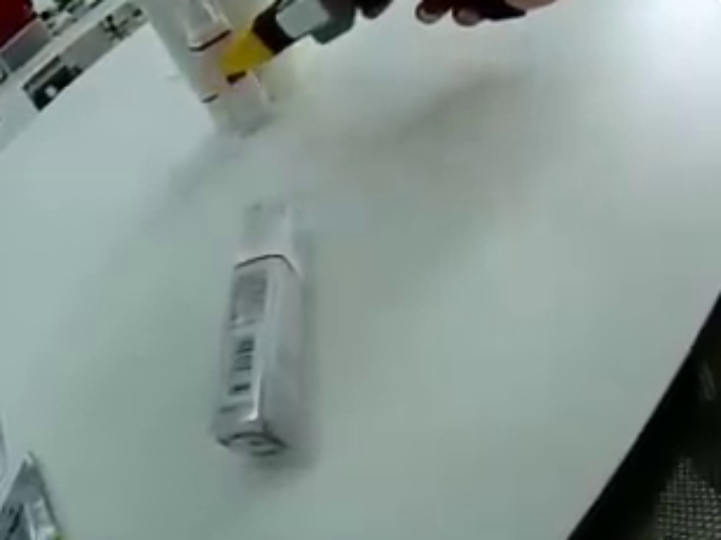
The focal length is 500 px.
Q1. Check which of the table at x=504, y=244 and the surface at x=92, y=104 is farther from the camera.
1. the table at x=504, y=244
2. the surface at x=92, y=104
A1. 2. the surface at x=92, y=104

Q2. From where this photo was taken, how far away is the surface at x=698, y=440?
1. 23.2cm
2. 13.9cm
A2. 2. 13.9cm

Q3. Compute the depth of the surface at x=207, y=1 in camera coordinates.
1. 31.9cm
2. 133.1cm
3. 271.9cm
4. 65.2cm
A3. 1. 31.9cm

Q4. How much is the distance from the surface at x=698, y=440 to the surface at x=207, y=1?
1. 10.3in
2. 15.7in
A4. 2. 15.7in

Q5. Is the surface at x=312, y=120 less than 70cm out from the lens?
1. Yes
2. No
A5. 1. Yes

